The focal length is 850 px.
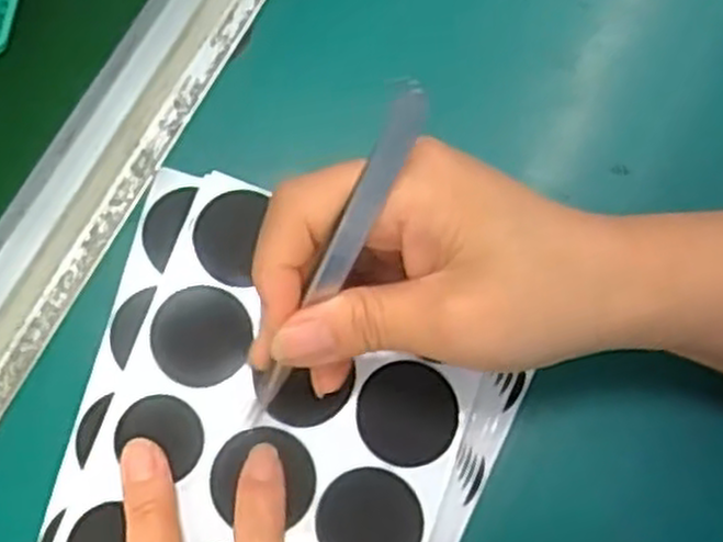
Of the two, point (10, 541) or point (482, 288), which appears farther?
point (10, 541)

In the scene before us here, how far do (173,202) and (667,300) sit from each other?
169 millimetres

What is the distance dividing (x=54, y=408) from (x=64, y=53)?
0.152m

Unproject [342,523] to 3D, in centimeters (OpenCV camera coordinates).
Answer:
(-0.6, 8.4, 28.7)

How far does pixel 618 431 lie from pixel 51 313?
0.218m

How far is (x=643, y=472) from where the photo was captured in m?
0.322

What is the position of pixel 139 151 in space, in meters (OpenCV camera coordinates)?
(-0.089, -0.048, 0.339)

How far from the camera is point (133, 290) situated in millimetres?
300

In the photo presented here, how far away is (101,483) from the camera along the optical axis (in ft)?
0.937

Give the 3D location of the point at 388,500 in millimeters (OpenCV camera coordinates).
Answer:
(9, 76, 288)

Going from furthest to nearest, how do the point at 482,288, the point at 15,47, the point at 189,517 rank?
the point at 15,47
the point at 189,517
the point at 482,288

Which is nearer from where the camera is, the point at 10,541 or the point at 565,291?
the point at 565,291

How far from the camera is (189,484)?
0.940ft

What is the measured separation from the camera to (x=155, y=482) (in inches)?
10.89

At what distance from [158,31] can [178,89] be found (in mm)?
28

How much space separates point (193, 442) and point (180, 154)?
11.8 cm

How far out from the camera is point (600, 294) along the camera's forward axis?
0.253m

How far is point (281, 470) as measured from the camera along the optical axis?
0.285 meters

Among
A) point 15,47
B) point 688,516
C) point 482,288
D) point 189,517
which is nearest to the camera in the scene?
point 482,288

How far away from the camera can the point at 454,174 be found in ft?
0.787

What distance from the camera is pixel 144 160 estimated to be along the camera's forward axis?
0.339 metres

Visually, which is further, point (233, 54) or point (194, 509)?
point (233, 54)

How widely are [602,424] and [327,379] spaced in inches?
4.45
